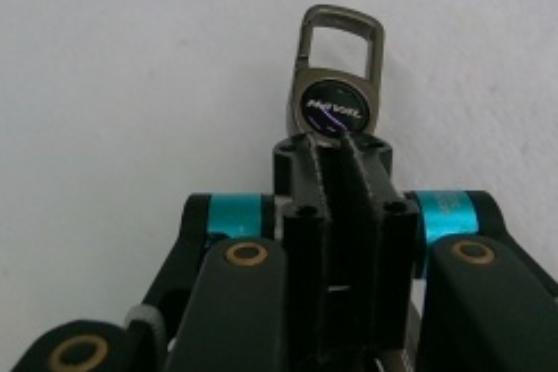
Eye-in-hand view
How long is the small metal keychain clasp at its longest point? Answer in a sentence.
The overall length of the small metal keychain clasp works out to 34mm.
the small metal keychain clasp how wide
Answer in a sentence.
The width of the small metal keychain clasp is 21mm.
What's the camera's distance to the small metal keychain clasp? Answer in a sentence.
In camera coordinates, the small metal keychain clasp has a depth of 122mm.
